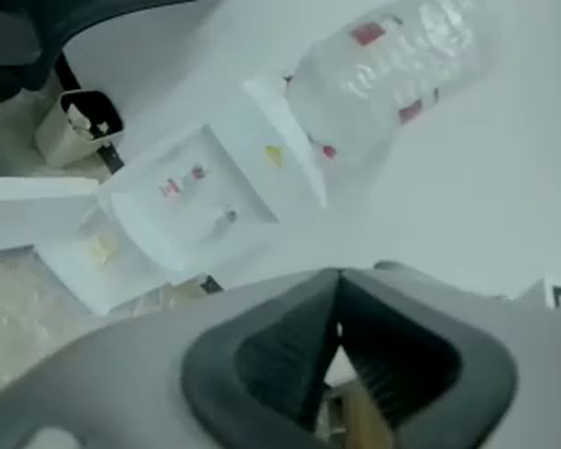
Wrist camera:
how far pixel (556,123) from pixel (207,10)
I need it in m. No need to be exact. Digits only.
1.47

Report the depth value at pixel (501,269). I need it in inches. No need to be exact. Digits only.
46

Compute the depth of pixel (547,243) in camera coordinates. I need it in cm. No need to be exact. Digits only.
108

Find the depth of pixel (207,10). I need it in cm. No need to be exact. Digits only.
72

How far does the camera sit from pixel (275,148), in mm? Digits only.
477

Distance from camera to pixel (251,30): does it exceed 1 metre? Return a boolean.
false

